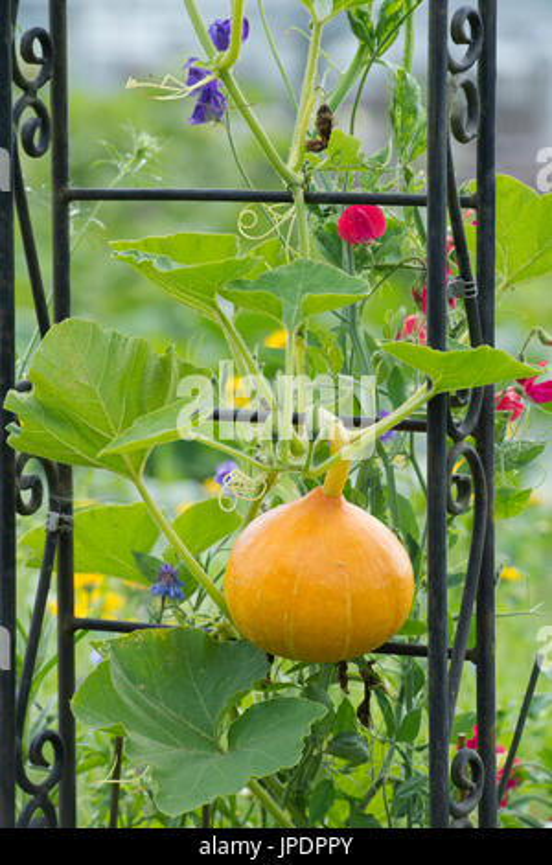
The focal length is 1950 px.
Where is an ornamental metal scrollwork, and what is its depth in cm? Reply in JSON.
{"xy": [462, 505], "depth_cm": 168.7}
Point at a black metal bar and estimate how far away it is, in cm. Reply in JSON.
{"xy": [256, 197], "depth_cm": 169.7}
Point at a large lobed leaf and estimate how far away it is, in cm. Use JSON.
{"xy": [192, 715], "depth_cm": 164.0}
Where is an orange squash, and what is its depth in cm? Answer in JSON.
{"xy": [319, 580], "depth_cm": 155.0}
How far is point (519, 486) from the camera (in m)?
1.889
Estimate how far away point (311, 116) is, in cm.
168.6
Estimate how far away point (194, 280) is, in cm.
155.6
